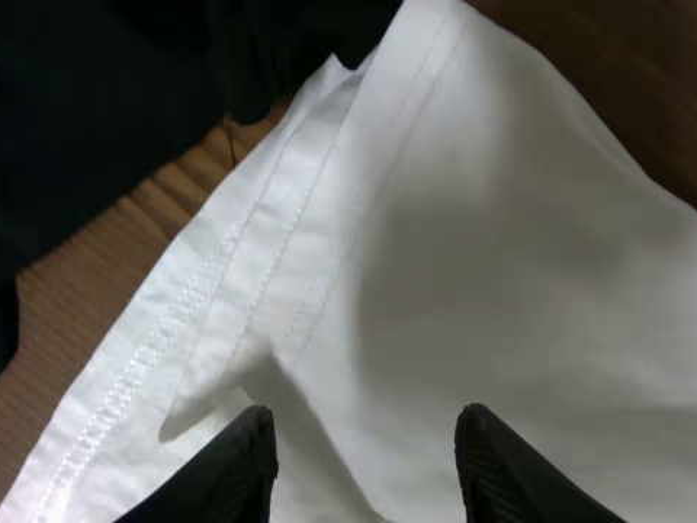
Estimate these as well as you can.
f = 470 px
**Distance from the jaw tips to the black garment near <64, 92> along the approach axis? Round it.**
8 centimeters

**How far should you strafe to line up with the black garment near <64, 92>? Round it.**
Left: 9 centimeters

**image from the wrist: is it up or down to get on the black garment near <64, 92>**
Up

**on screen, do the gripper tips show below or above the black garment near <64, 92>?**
Below

